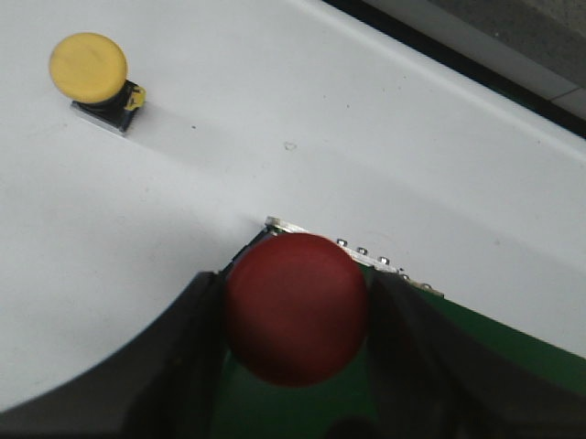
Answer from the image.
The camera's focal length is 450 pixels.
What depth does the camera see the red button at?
4 inches
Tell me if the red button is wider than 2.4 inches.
no
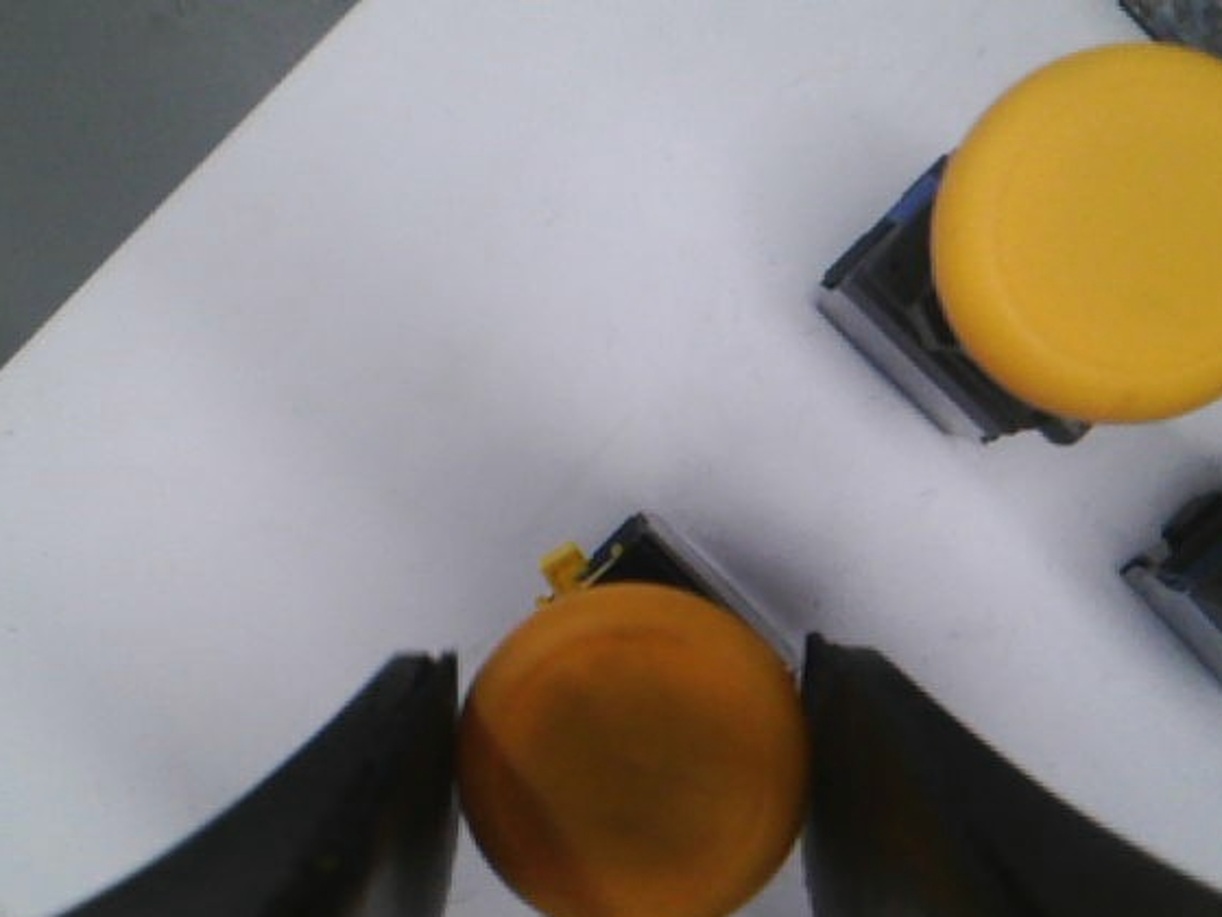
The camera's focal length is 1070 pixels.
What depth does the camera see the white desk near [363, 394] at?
7 inches
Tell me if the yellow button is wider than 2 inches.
no
